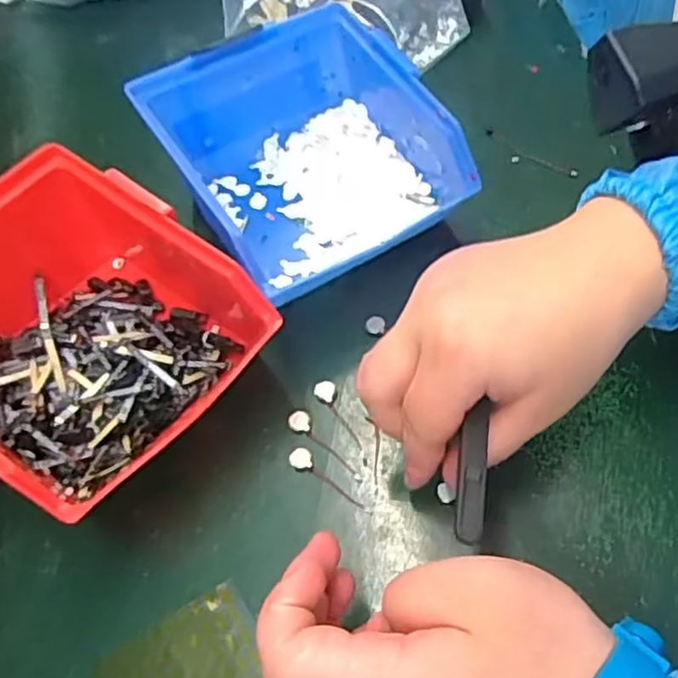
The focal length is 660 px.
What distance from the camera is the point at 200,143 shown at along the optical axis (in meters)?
0.41

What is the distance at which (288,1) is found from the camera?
1.585ft

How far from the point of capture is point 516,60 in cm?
44.4

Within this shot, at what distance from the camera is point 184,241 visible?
1.026 feet

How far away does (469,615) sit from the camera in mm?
181

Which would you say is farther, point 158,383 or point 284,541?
point 158,383

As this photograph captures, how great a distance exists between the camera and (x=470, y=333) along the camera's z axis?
0.758ft

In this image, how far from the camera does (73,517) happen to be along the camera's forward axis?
0.27 m

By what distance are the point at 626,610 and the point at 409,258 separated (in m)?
0.20

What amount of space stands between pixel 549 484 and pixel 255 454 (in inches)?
5.44

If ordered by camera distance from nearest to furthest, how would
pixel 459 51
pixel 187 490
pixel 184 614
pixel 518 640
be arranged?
pixel 518 640, pixel 184 614, pixel 187 490, pixel 459 51

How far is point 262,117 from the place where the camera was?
41.7cm

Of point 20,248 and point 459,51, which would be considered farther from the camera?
point 459,51

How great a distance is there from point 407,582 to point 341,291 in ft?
0.60

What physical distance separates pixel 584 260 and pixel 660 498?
0.12 metres

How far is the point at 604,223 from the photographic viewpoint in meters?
0.25

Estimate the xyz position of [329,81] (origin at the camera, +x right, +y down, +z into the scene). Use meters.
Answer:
(0.001, -0.140, 0.419)

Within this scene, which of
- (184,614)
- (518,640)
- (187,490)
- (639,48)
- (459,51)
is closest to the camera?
(518,640)

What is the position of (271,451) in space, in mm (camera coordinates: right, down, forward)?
(-29, 55, 321)

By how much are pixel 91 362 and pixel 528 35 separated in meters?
0.34

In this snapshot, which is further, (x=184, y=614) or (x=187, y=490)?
(x=187, y=490)

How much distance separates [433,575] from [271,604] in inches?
1.98

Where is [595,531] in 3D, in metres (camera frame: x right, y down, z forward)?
(0.112, 0.084, 0.265)
